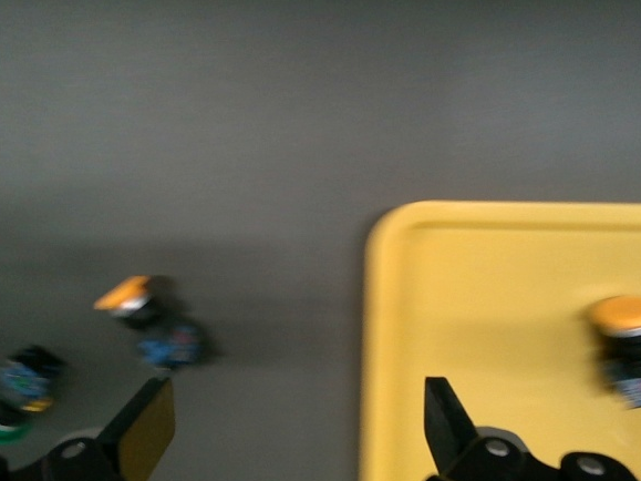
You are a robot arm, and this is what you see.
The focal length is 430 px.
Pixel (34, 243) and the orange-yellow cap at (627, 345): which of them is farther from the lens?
pixel (34, 243)
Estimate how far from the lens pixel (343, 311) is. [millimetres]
~351 millimeters
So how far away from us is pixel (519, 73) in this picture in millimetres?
~306 millimeters
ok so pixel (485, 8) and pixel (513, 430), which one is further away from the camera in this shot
pixel (513, 430)
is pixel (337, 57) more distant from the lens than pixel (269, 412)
no
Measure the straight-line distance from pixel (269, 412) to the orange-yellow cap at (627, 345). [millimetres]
~287 millimeters
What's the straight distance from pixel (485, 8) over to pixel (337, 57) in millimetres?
~109 millimeters
